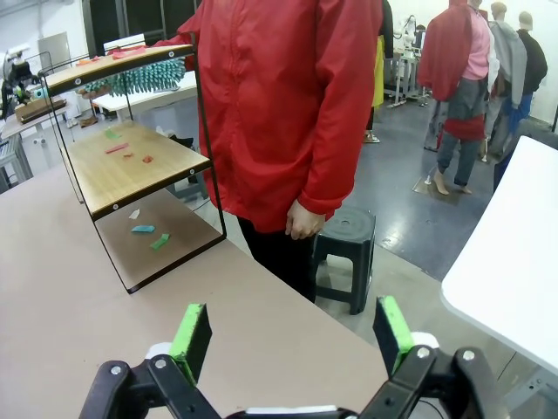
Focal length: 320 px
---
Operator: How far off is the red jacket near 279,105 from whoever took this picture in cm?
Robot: That's 55.6 cm.
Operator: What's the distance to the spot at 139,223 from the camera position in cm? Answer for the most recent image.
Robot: Depth: 63.3 cm.
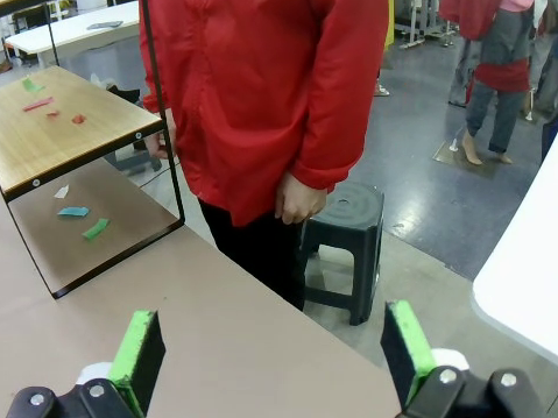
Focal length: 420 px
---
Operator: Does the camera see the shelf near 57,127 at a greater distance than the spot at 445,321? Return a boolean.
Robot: false
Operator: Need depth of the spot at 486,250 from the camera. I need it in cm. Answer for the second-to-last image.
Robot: About 51.8 cm from the camera.
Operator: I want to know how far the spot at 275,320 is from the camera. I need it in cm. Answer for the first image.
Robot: I'd estimate 43.3 cm.
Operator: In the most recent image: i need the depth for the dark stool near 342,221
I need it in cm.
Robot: Somewhere near 124.6 cm.
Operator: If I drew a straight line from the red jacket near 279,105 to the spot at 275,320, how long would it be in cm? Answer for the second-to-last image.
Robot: I'd say 37.5 cm.
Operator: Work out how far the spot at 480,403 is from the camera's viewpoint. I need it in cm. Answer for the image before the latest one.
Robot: Looks like 6.4 cm.
